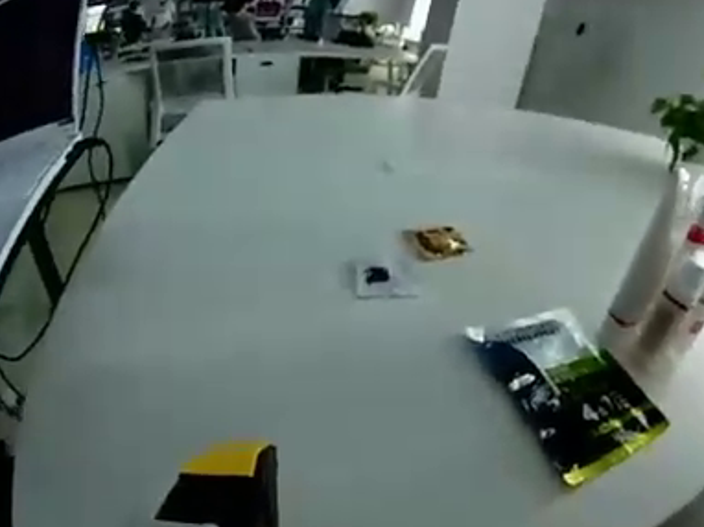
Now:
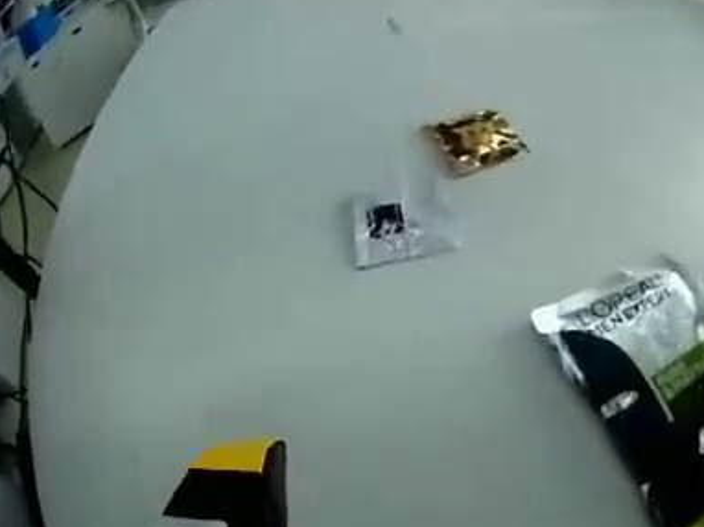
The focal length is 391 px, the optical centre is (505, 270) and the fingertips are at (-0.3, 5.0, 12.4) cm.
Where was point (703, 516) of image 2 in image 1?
[593, 464]
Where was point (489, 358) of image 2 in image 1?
[434, 358]
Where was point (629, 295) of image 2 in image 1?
[533, 327]
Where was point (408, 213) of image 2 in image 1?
[392, 273]
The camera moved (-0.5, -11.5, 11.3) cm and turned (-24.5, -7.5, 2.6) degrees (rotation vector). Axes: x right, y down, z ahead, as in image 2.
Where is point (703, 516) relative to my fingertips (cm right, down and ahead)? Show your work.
Match in image 1: (593, 464)
Lens distortion: too large to triangulate
Depth ~ 16.2 cm
Right of the camera ~ 10.8 cm
Down from the camera ~ 13.5 cm
Offset = (right, down, depth) - fingertips = (10.8, 13.5, 16.2) - (-0.3, 5.0, 12.4) = (11.1, 8.5, 3.8) cm
Between the fingers? no
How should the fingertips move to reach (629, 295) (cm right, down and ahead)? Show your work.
Match in image 1: (533, 327)
Lens distortion: small
Without the rotation = (533, 327) rotated by (24.5, 7.5, -2.6) degrees = (586, 153)
Shift in y = 153 - 295 = -142 px
Pixels from centre = 153 - 270 = -117 px
Depth = (focal length * move down - pixels from centre * move ahead) / shift = (391 * (-11.5) - (-117) * 11.3) / (-142) = (-4496.5 - (-1322.1)) / (-142) = -3174.4 / (-142) = 22.4 cm
Right of the camera ~ 7.3 cm
Down from the camera ~ 1.5 cm
Offset = (right, down, depth) - fingertips = (7.3, 1.5, 22.4) - (-0.3, 5.0, 12.4) = (7.6, -3.5, 10.0) cm
Between the fingers? no
